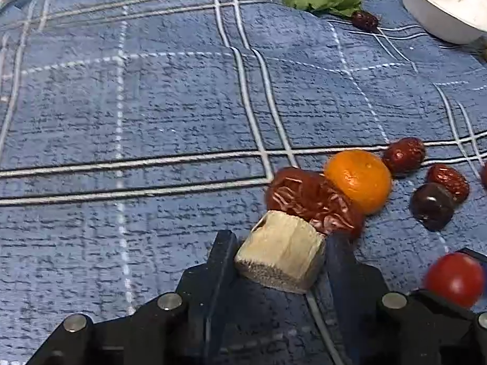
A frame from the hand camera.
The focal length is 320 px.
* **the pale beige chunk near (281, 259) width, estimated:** 2.9 cm
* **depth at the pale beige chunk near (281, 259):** 10.5 cm
